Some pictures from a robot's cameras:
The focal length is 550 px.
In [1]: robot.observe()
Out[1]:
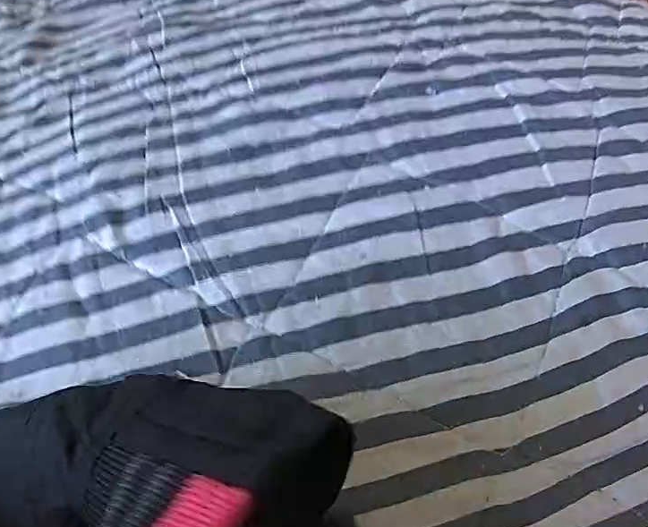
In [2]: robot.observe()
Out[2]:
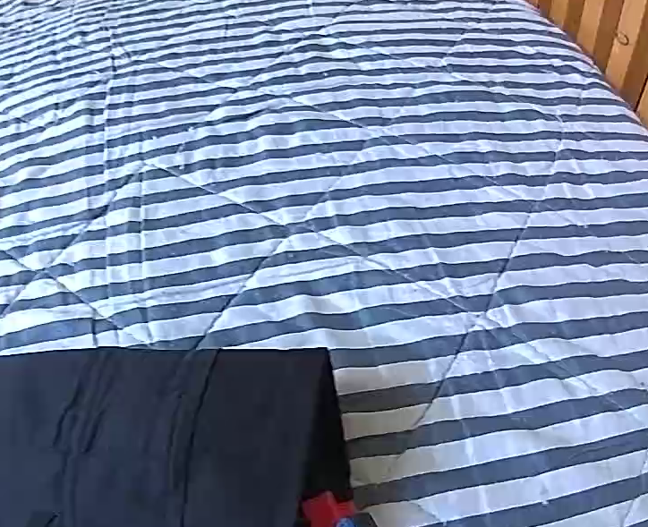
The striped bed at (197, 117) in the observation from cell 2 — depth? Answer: 374mm
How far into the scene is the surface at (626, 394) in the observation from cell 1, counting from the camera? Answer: 198mm
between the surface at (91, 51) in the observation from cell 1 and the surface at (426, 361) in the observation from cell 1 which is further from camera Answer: the surface at (91, 51) in the observation from cell 1
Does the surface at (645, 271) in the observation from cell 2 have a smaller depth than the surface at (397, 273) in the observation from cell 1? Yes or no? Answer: no
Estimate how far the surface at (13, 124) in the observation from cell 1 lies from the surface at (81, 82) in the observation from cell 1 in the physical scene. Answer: 52mm
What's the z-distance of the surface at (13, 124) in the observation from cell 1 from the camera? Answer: 308mm
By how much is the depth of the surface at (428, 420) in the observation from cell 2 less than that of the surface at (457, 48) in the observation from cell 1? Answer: 90mm
